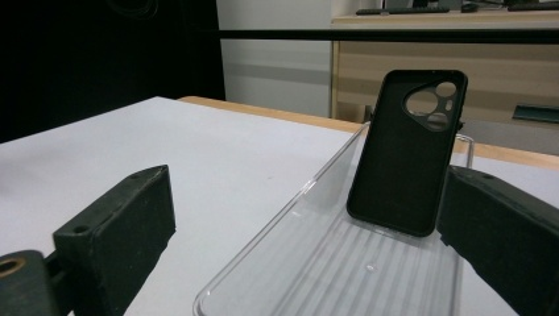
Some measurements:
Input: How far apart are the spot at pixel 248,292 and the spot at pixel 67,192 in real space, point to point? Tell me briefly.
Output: approx 0.293 m
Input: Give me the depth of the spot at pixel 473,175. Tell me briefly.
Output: Roughly 0.084 m.
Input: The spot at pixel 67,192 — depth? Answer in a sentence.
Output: Its depth is about 0.343 m.
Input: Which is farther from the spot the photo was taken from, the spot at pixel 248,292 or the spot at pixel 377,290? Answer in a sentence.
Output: The spot at pixel 377,290 lies farther out.
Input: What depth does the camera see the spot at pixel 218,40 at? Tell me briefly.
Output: 1.486 m from the camera.
